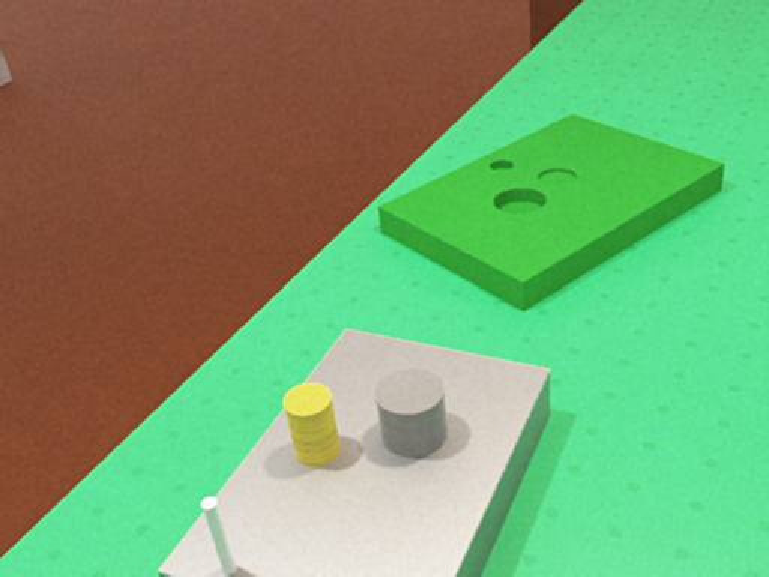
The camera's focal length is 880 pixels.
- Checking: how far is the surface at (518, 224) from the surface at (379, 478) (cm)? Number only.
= 25.1
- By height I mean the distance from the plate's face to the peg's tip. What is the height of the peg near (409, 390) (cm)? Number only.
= 2.8
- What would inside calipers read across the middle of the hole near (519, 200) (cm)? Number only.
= 3.8
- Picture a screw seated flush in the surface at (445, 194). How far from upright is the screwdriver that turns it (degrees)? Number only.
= 0
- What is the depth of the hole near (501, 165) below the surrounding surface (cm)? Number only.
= 0.7
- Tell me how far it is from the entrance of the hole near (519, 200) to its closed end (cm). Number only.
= 1.1
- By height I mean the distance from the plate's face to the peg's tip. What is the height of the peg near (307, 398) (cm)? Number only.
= 3.3
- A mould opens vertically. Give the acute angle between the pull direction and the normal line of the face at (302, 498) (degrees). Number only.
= 0
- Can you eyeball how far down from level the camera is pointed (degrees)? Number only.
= 34
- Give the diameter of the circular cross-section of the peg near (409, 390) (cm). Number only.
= 3.2
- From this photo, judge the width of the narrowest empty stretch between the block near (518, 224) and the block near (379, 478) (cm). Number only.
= 8.6
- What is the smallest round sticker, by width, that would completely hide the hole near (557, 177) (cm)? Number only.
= 2.9
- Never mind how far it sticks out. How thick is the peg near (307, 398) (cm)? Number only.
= 2.2
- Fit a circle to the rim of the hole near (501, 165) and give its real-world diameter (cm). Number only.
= 1.8
